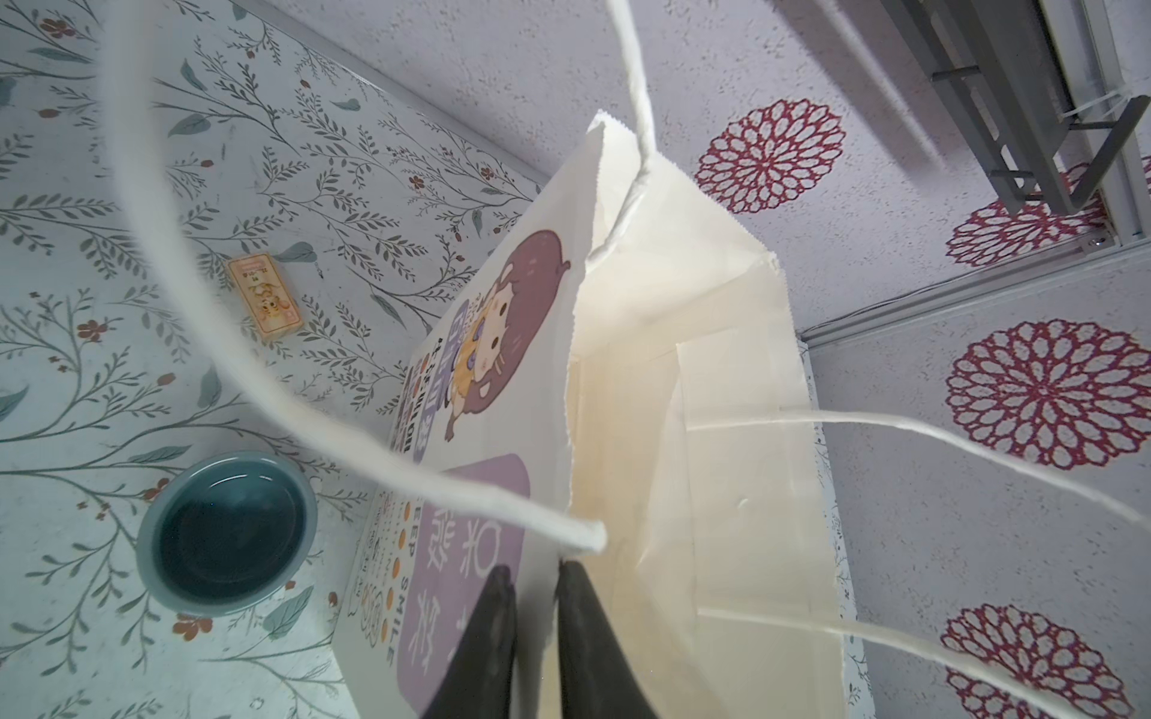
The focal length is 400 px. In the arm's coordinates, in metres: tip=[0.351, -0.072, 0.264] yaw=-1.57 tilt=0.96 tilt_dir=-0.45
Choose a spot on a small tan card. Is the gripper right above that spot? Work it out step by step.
Small tan card: at (258, 280)
Where the gripper would land: (444, 566)
Offset right in the image ≈ -0.094 m
Offset up in the image ≈ 0.173 m
Image right, in the arm's axes = (cos(yaw), sin(yaw)) = (cos(-1.57), sin(-1.57)) = (0.001, -1.000)
Image up, in the arm's axes = (-sin(yaw), cos(yaw)) = (1.000, 0.001)
Move = offset right × image right + offset up × image up = -0.094 × (0.001, -1.000) + 0.173 × (1.000, 0.001) = (0.173, 0.094) m
Target = tip + move = (0.351, -0.072) + (0.173, 0.094) = (0.524, 0.022) m
Length of the move = √(0.173² + 0.094²) = 0.197 m
Lined up (within 0.02 m)? 0.197 ≥ 0.02, so no
